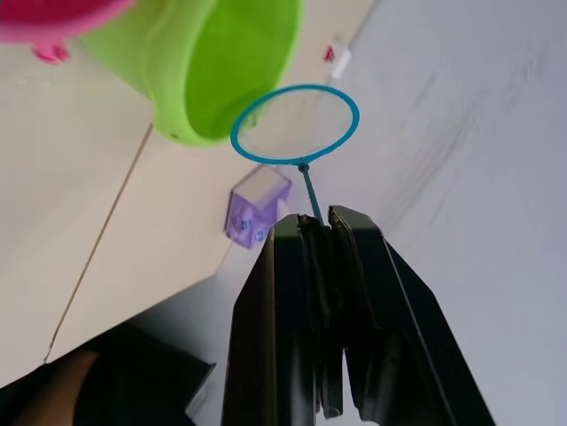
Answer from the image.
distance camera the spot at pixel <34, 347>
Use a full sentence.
The distance from the camera to the spot at pixel <34, 347> is 14.1 in.
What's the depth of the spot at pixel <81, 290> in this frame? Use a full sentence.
The spot at pixel <81, 290> lies at roughly 14.5 in from the camera.
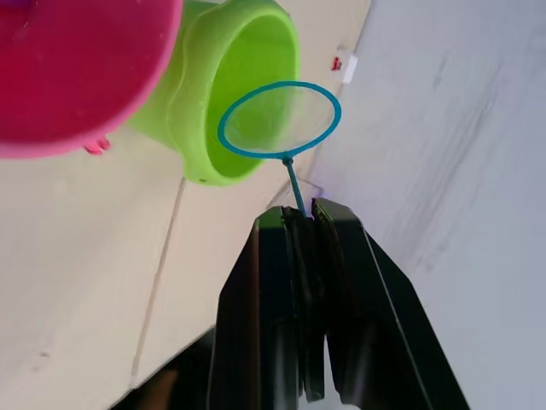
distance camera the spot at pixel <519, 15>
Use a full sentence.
The distance from the camera to the spot at pixel <519, 15> is 19.7 in.
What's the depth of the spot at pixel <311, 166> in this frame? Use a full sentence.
The spot at pixel <311, 166> lies at roughly 27.1 in from the camera.
